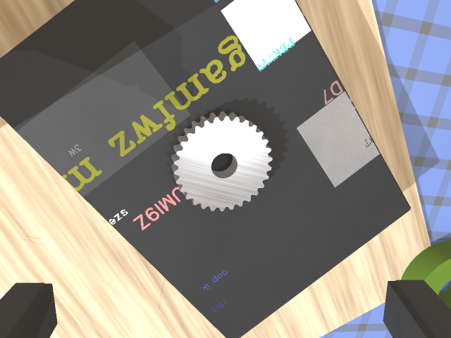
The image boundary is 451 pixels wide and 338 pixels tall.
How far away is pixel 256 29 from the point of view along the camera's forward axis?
0.211 m

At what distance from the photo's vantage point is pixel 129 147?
216 mm

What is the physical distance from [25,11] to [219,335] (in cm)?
23.5

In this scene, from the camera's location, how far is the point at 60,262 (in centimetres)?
25.8

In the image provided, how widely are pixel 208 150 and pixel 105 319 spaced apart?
0.141 meters

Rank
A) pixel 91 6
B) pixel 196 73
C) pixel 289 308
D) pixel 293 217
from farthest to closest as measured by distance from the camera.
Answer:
pixel 289 308 → pixel 293 217 → pixel 196 73 → pixel 91 6

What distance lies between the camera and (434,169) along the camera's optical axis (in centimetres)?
30.6

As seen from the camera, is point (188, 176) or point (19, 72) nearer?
point (19, 72)

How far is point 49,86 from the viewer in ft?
0.646

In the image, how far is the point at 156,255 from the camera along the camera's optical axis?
24.2 cm

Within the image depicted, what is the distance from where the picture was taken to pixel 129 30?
0.197 metres

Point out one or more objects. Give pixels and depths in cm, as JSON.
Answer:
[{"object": "book", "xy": [175, 72], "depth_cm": 20.9}, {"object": "gear", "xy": [213, 143], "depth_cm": 21.6}]

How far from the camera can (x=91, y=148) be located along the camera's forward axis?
212 mm

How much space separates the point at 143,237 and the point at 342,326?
7.46 inches

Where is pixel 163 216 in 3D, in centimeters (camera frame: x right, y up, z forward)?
(-3.3, -2.6, 23.4)

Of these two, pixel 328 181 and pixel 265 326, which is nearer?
pixel 328 181

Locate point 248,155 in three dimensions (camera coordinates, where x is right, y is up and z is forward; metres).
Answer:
(0.012, 0.007, 0.223)

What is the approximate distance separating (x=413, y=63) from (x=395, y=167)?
0.068m
